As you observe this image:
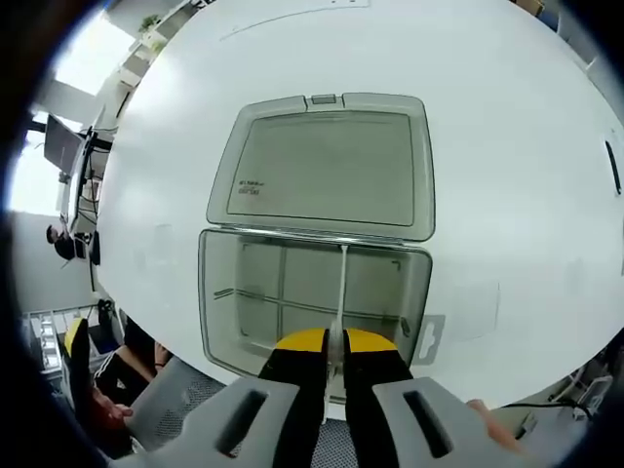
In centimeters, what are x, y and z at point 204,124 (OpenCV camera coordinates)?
(-15.9, -14.9, 20.3)

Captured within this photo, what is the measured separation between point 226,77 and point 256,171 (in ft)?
0.66

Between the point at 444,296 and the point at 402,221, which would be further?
the point at 444,296

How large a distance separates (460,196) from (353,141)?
99 millimetres

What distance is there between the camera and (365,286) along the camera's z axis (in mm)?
158

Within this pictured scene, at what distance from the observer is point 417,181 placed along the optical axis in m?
0.13

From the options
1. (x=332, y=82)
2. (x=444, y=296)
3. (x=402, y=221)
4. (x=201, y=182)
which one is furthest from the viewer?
(x=201, y=182)

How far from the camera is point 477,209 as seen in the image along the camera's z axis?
0.14 metres

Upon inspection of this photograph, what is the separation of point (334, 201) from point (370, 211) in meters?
0.02

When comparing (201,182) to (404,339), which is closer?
(404,339)

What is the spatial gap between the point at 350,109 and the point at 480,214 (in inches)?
5.47

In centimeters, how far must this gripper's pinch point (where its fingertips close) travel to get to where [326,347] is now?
4.4

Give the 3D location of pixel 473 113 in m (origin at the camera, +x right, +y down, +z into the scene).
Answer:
(0.145, -0.124, 0.137)

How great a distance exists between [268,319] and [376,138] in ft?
0.59

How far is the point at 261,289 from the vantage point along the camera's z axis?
0.579 ft

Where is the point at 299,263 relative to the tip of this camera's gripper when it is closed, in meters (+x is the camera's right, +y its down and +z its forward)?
(-0.033, -0.035, 0.041)

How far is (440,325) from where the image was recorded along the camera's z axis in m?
0.11

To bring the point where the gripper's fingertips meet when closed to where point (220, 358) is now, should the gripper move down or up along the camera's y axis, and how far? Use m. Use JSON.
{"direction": "down", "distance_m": 0.050}

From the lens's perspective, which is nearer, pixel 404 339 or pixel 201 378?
pixel 404 339

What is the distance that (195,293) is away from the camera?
0.20 m

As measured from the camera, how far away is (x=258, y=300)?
0.580ft

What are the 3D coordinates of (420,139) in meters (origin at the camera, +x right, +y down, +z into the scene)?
(0.069, -0.072, 0.127)

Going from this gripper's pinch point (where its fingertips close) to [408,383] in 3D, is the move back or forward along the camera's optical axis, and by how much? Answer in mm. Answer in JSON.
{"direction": "back", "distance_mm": 72}

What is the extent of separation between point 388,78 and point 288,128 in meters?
0.12

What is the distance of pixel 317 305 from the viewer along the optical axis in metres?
0.17

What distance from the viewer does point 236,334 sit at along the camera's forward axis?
18.1 cm

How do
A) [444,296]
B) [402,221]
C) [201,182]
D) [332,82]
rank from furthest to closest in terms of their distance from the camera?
[201,182]
[332,82]
[444,296]
[402,221]
